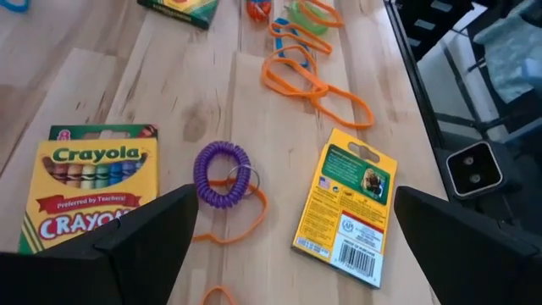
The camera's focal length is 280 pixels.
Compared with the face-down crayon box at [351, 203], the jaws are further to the left in the image.
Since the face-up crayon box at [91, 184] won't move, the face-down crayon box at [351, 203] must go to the left in the image to meet it.
